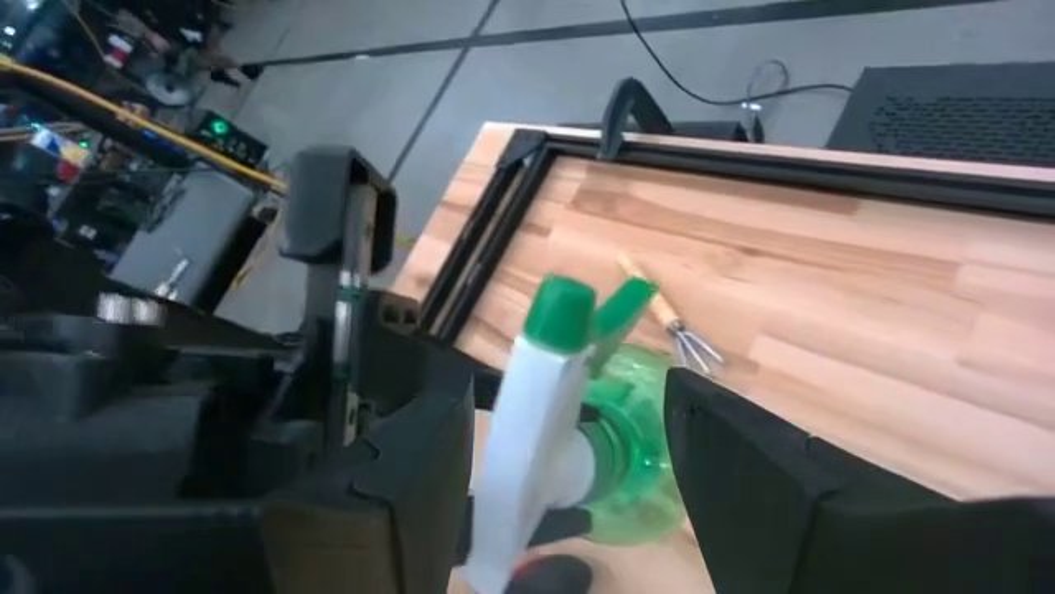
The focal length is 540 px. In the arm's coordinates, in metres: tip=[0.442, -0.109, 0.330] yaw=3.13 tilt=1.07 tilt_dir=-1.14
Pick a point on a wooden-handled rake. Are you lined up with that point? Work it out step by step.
Wooden-handled rake: at (670, 322)
Spot straight below the gripper: (871, 550)
Gap right in the image ≈ -0.098 m
Gap up in the image ≈ 0.189 m
Image right, in the arm's axes = (cos(yaw), sin(yaw)) = (cos(3.13), sin(3.13)) = (-1.000, 0.012)
Image up, in the arm's axes = (-sin(yaw), cos(yaw)) = (-0.012, -1.000)
Move = gap right * image right + gap up * image up = -0.098 * (-1.000, 0.012) + 0.189 * (-0.012, -1.000) = (0.096, -0.190) m
New position = tip + move = (0.442, -0.109) + (0.096, -0.190) = (0.538, -0.299) m
Length of the move = sqrt(0.096^2 + (-0.190)^2) = 0.213 m
Lined up (within 0.02 m)? 0.213 >= 0.02, so no
